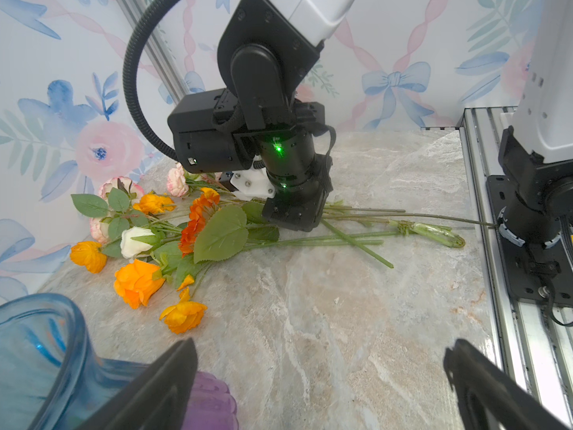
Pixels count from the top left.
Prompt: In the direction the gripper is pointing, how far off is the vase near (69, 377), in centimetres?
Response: Roughly 1.8 centimetres ahead of the tips.

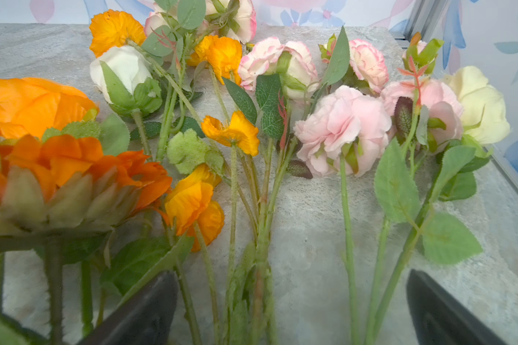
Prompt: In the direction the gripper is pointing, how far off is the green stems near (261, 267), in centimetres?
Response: Roughly 3.7 centimetres ahead of the tips.

